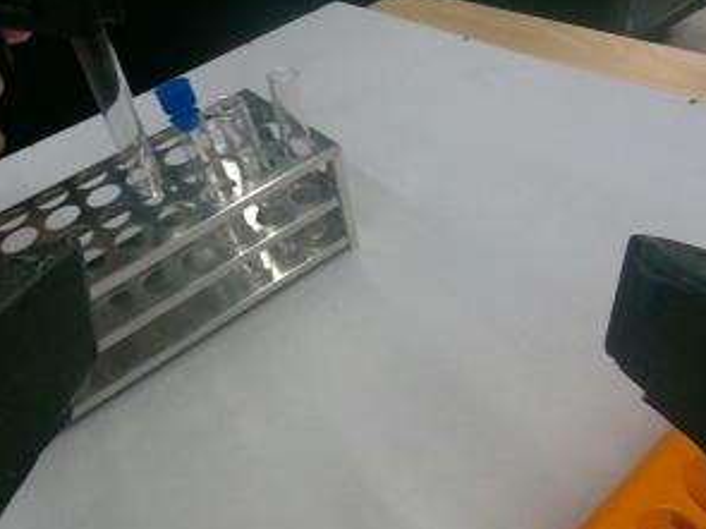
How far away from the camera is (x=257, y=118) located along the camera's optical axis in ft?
0.965

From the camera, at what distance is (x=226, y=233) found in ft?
0.893

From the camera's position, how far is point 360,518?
0.682ft

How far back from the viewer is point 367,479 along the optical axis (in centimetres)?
21.8

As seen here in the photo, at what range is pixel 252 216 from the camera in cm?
27.6

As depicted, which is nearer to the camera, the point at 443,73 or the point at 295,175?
the point at 295,175

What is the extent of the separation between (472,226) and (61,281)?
27.0cm

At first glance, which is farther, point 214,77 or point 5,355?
point 214,77

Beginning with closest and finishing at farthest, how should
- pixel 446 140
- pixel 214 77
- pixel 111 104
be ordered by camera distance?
pixel 111 104, pixel 446 140, pixel 214 77

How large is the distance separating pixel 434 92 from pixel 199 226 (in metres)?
0.264

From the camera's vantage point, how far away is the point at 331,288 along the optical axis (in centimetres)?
29.5

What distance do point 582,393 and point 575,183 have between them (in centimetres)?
14.6

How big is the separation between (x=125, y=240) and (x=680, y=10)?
1.951 meters

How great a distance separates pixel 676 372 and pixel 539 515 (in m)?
0.148

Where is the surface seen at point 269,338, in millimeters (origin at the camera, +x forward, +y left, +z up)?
(275, 45, -39)

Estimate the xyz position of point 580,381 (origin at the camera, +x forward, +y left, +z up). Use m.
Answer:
(0.237, -0.099, -0.051)

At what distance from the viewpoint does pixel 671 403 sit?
0.262 feet

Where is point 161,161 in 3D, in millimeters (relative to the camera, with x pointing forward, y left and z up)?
(277, 105, 57)

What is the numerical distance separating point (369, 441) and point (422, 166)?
199 mm

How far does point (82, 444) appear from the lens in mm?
246

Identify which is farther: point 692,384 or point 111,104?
point 111,104

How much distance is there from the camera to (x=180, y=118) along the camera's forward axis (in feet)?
0.727

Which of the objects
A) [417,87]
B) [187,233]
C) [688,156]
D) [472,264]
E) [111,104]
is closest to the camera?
[111,104]
